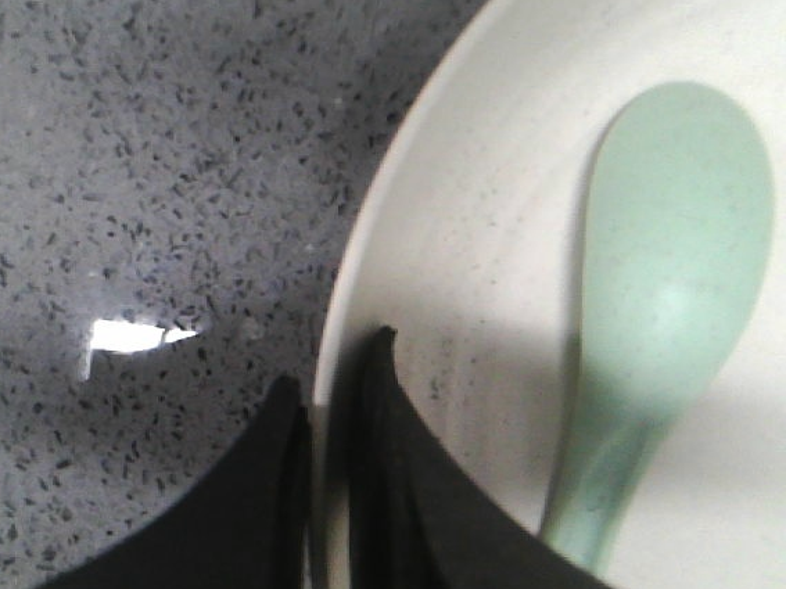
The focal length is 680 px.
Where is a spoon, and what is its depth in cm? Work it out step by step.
Location: (679, 211)
Endpoints: (580, 318), (737, 340)
Apparent span = sqrt((737 - 580)**2 + (340 - 318)**2) = 159 px
Actual span ~ 3.4 cm
Distance from the camera = focal length * actual span / apparent span = 680 * 3.4 / 159 = 14.5 cm
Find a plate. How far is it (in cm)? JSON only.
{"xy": [460, 259], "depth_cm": 14.1}
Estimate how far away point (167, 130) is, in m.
0.143
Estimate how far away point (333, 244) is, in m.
0.145
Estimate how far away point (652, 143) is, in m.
0.143
